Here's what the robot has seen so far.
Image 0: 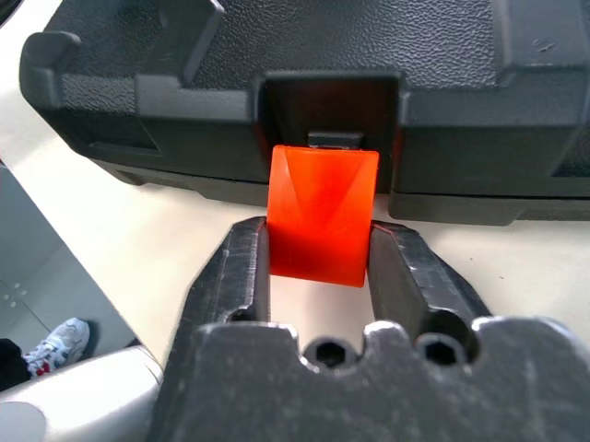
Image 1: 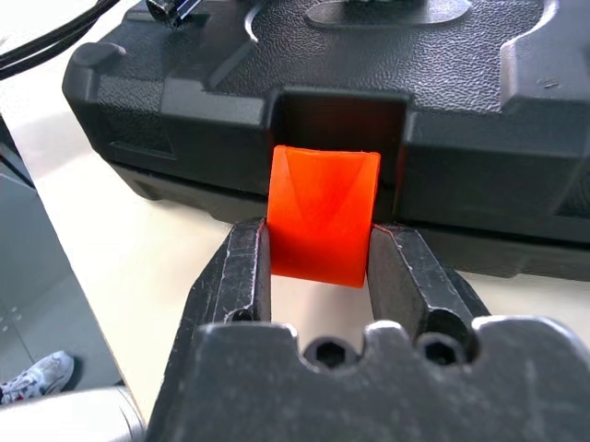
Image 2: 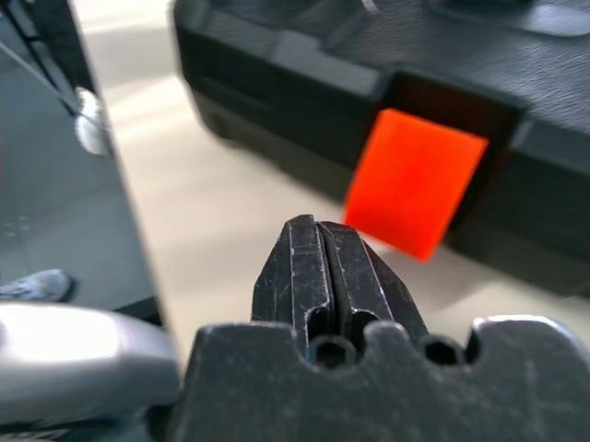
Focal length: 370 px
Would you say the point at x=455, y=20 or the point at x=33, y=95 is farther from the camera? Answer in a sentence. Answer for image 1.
The point at x=33, y=95 is more distant.
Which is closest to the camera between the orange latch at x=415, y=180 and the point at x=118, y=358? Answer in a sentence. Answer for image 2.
The orange latch at x=415, y=180 is nearer the lens.
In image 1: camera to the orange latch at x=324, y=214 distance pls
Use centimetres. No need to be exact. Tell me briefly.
10 cm from the camera.
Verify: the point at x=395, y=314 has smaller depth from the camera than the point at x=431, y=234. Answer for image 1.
Yes
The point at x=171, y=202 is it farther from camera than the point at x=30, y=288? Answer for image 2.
No
